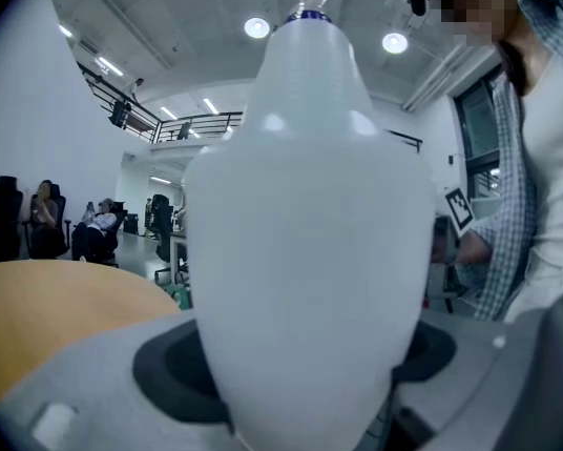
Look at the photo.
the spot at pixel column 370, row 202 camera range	6.0 centimeters
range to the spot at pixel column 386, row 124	308.3 centimeters
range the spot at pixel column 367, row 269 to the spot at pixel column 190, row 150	434.8 centimeters
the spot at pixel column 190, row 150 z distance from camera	334.3 centimeters
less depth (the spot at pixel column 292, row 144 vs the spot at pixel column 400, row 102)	The spot at pixel column 292, row 144
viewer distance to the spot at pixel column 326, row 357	6.1 centimeters
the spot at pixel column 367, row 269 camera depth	6.0 centimeters
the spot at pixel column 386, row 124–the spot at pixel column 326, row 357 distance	472.5 centimeters
